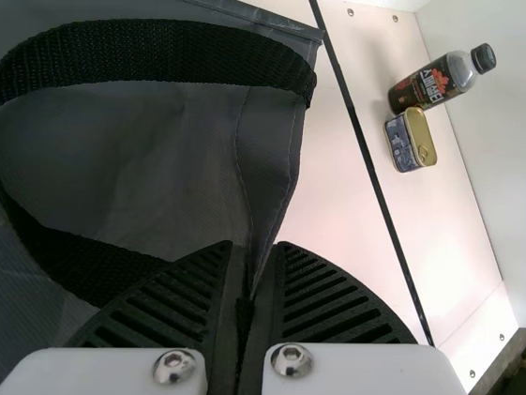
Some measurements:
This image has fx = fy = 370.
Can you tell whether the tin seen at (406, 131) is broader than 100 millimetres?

no

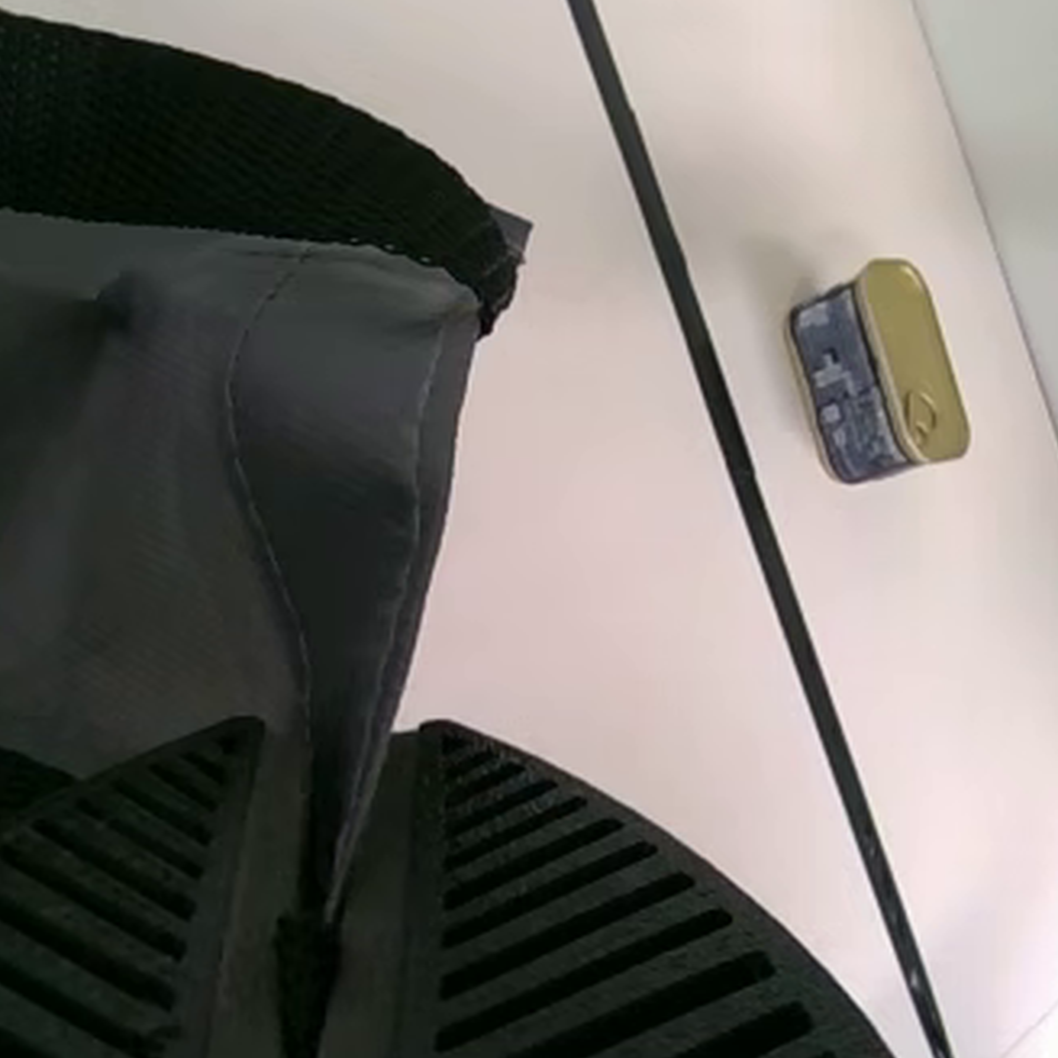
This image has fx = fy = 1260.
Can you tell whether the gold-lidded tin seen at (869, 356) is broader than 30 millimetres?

yes

